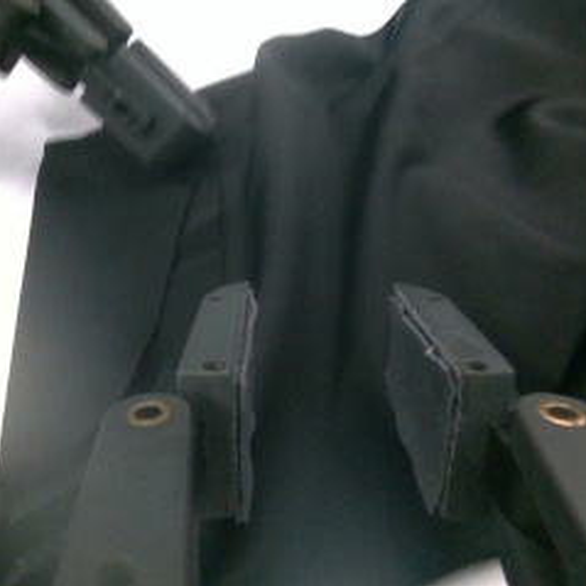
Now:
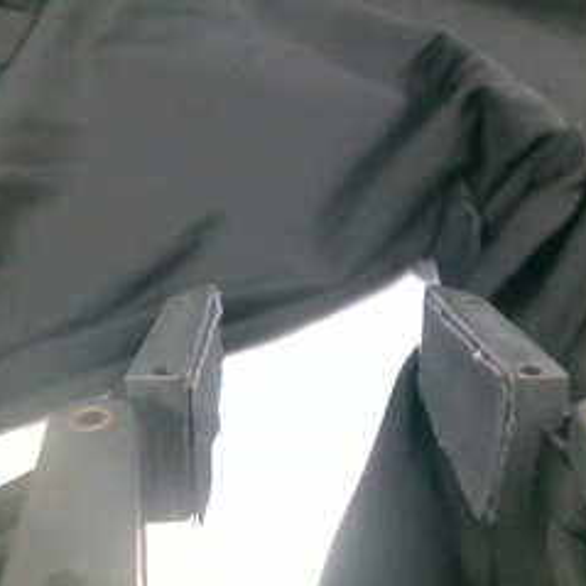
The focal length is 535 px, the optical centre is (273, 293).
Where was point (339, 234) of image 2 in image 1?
hidden
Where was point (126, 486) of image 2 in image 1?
on the gripper
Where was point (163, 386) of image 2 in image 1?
on the gripper
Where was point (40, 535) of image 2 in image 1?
on the gripper
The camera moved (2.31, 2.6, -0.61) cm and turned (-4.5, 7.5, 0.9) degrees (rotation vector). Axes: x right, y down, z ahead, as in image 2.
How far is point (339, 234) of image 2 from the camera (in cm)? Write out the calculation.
In image 1: hidden, so can't triangulate
Depth by eye ≈ 14.7 cm
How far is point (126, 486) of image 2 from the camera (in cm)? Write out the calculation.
In image 1: it moves with the camera, so can't triangulate
Depth by eye ≈ 5.5 cm
